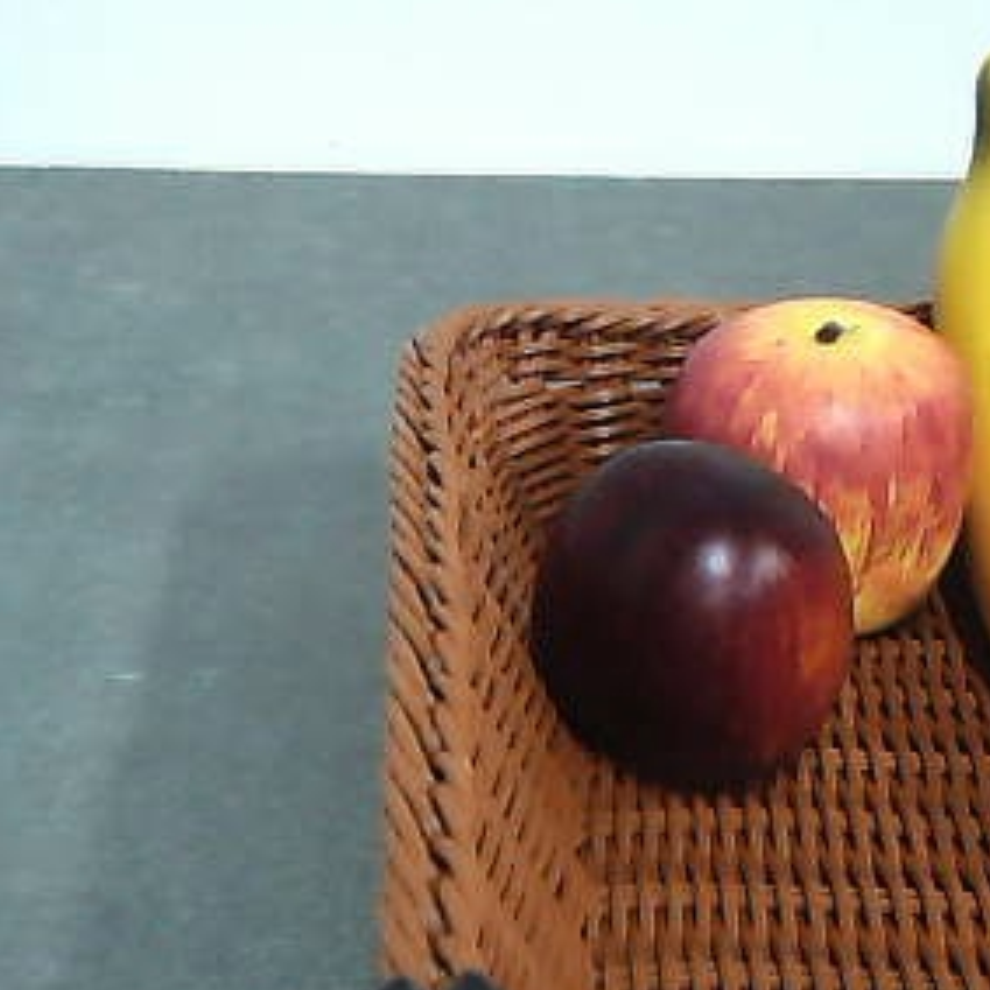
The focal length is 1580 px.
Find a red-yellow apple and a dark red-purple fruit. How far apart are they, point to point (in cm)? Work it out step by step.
Red-yellow apple: at (827, 386), depth ≈ 34.0 cm
Dark red-purple fruit: at (697, 596), depth ≈ 29.7 cm
Gap in the image plane ≈ 5.8 cm
Depth gap = 34.0 - 29.7 = 4.3 cm
Straight-line distance = sqrt(gap in the image plane^2 + depth gap^2) = sqrt(5.8^2 + 4.3^2) = 7.2 cm
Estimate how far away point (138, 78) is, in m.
0.676
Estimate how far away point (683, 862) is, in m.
0.308
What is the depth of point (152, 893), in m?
0.309
